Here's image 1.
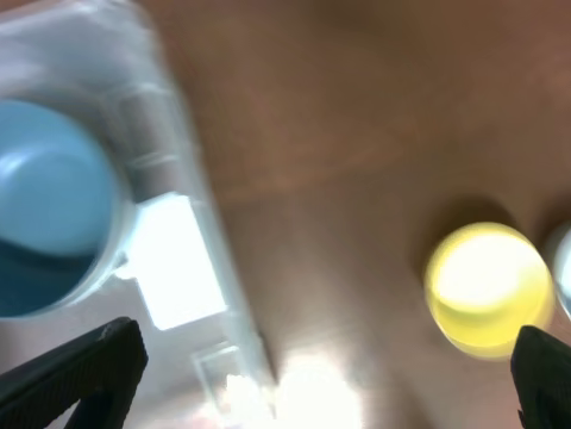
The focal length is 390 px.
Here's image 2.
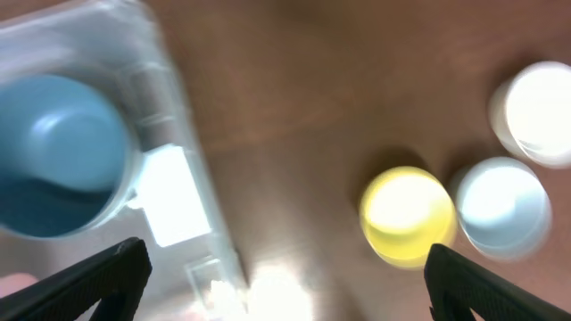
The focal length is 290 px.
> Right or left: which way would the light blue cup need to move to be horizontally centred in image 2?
right
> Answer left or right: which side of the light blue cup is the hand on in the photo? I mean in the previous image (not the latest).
right
